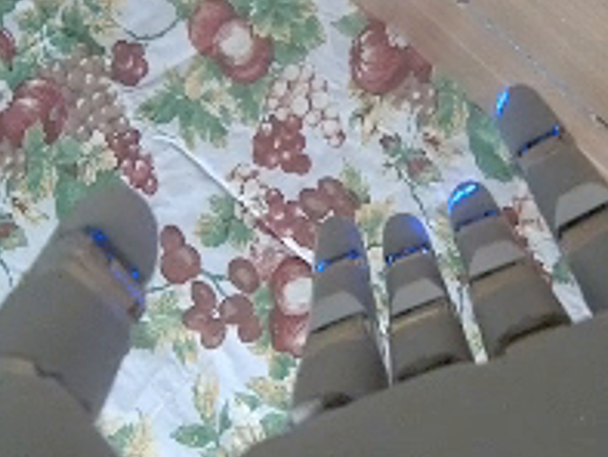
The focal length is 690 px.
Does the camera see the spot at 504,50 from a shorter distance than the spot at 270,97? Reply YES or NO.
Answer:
YES
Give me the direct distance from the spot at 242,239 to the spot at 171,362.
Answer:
~130 mm
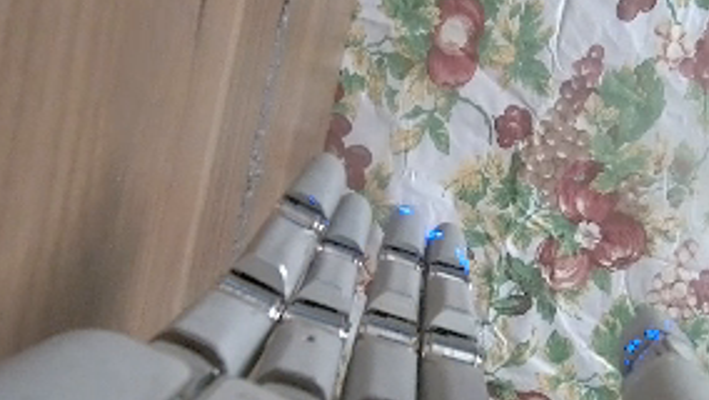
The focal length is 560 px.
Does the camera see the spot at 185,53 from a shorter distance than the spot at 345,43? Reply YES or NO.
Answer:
YES
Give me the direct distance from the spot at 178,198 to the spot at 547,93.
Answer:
~466 mm
